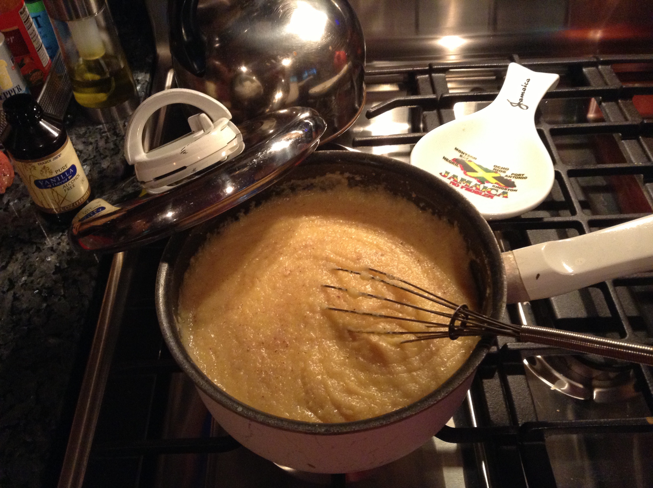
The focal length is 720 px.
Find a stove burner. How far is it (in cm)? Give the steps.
Position in the image: (585, 376)
Endpoints: (524, 364), (633, 385)
Apparent span = √((633 − 524)² + (385 − 364)²) = 111 px
True span ≈ 7.7 cm
Depth = focal length × true span ÷ apparent span = 720 × 7.7 ÷ 111 = 49.9 cm
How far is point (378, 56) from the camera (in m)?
0.725
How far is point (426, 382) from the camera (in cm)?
43.6
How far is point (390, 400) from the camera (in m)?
0.433
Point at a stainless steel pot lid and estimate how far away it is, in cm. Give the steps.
Position in the image: (204, 189)
Endpoints: (74, 246), (325, 125)
Apparent span = √((325 − 74)² + (246 − 125)²) = 279 px
True span ≈ 17.1 cm
Depth = focal length × true span ÷ apparent span = 720 × 17.1 ÷ 279 = 44.1 cm
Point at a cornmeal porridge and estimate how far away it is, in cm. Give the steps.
Position in the image: (290, 315)
Endpoints: (181, 325), (471, 281)
Apparent span = √((471 − 181)² + (325 − 281)²) = 293 px
True span ≈ 19.7 cm
Depth = focal length × true span ÷ apparent span = 720 × 19.7 ÷ 293 = 48.4 cm
